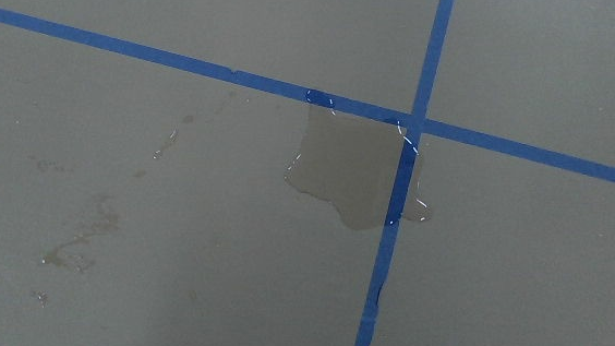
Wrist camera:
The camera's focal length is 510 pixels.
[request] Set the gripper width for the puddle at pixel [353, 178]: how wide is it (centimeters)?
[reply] About 7 cm.
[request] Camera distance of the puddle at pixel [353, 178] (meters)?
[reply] About 0.35 m.
